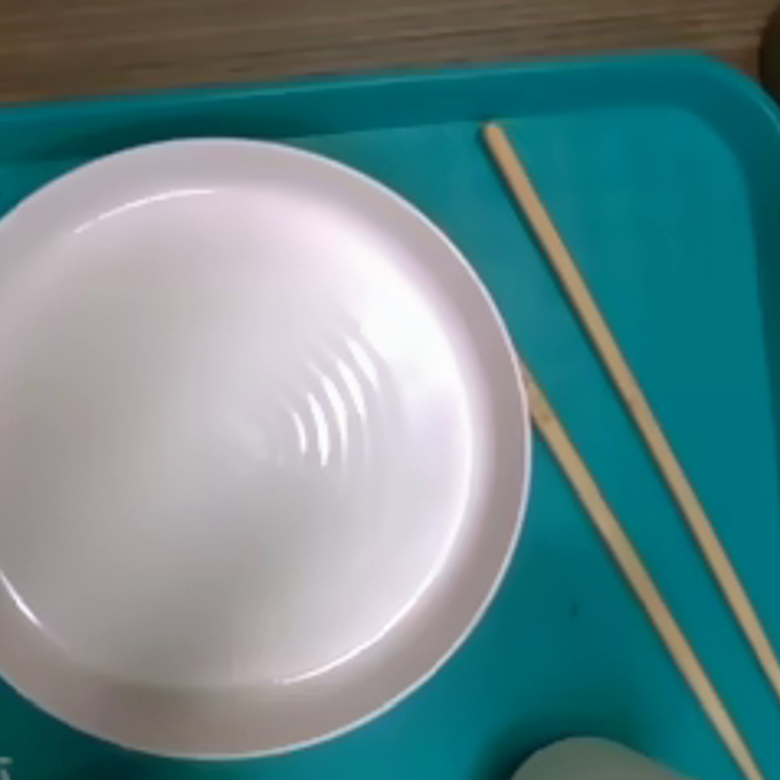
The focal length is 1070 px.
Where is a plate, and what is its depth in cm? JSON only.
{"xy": [214, 437], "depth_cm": 33.6}
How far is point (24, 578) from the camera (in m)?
0.325
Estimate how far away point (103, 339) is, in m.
0.327
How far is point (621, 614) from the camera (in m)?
0.367
